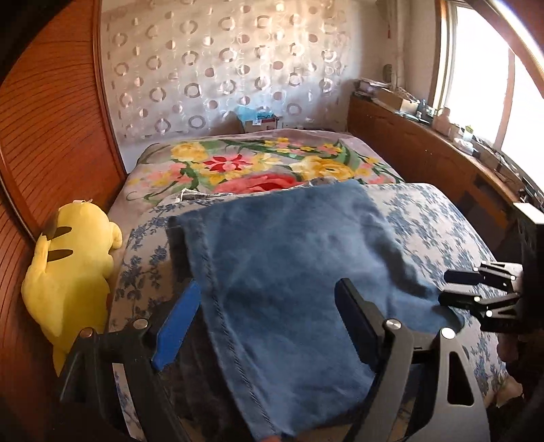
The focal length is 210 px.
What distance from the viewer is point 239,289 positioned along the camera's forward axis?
160 mm

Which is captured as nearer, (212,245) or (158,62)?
(212,245)

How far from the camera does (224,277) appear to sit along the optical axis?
0.16 meters

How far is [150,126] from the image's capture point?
1545 mm

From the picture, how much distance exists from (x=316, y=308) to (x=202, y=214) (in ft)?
0.45

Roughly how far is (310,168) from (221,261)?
2.885ft

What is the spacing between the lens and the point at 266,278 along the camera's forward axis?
0.562 feet

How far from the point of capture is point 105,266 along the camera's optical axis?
0.40 metres

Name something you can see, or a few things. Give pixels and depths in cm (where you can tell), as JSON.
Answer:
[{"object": "blue denim pants", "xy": [289, 255], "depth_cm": 18.9}, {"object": "wooden wardrobe", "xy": [51, 136]}, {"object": "window", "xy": [483, 68]}, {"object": "yellow plush toy", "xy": [71, 265]}, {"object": "cluttered wooden sideboard", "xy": [425, 150], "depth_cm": 111.3}, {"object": "bright flowered blanket", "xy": [258, 167], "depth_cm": 93.4}]

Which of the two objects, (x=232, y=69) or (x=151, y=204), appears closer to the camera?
(x=151, y=204)

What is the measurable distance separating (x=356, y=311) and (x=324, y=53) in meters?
2.15

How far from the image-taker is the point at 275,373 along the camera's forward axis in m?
0.13

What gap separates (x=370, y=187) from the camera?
1.180 ft

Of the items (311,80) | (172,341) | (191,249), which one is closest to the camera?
(172,341)

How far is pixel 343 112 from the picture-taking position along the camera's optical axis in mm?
1842

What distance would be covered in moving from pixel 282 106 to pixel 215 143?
1.02 metres

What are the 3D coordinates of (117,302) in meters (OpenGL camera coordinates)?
(-0.176, -0.087, -0.189)

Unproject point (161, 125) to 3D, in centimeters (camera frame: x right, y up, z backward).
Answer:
(-96.0, 93.9, -157.7)
